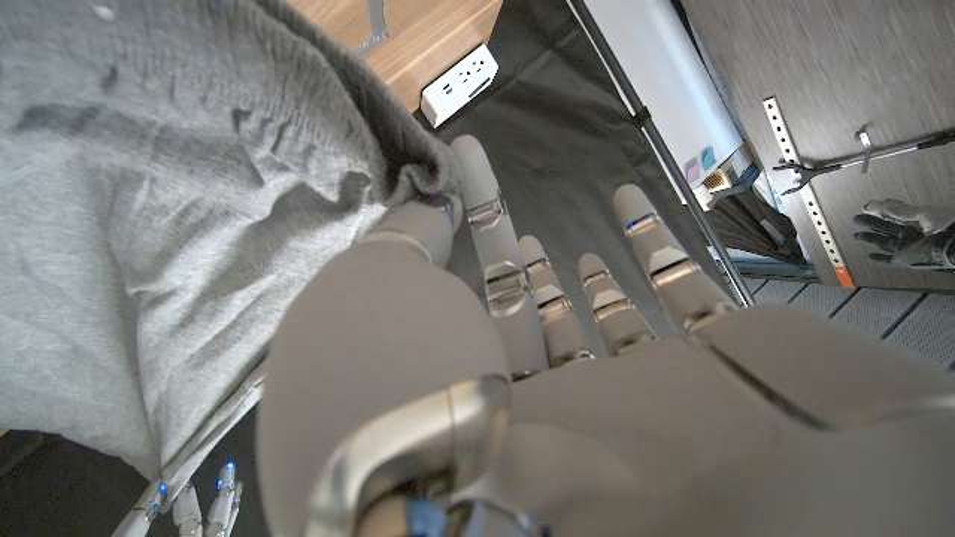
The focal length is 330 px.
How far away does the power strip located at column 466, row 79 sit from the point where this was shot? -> 59.1 centimetres.
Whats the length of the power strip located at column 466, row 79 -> 15.2 centimetres.
